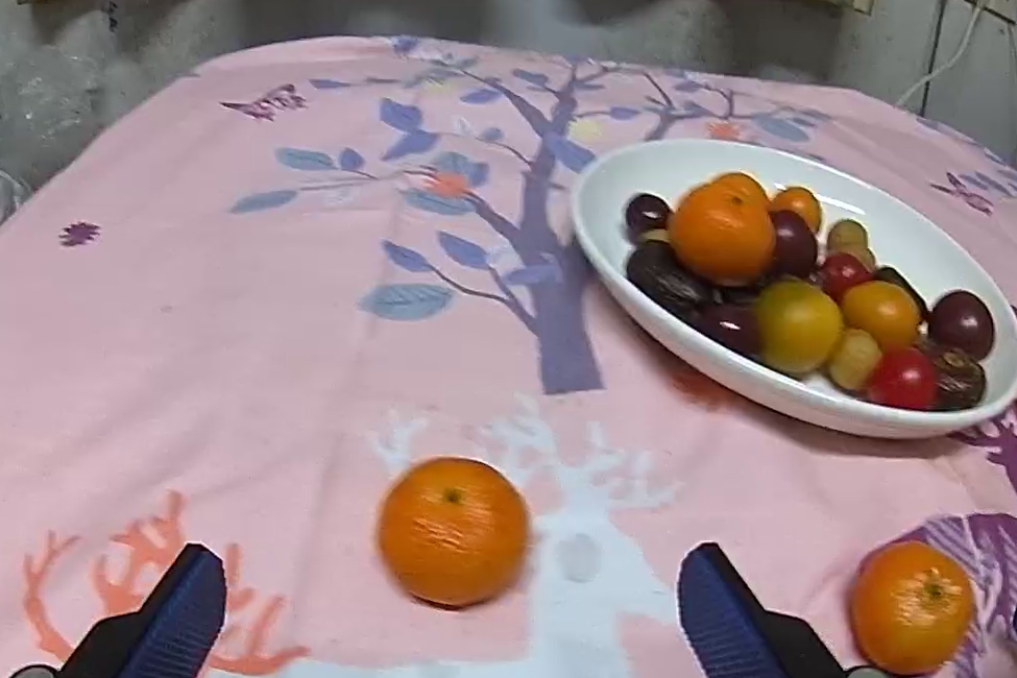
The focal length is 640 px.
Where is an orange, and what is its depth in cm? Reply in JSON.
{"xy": [450, 524], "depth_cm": 17.2}
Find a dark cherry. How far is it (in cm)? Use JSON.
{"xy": [647, 213], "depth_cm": 30.5}
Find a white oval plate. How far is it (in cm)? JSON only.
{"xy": [907, 241], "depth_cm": 32.0}
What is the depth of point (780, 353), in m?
0.236
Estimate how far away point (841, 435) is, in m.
0.221
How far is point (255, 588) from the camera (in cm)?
18.0
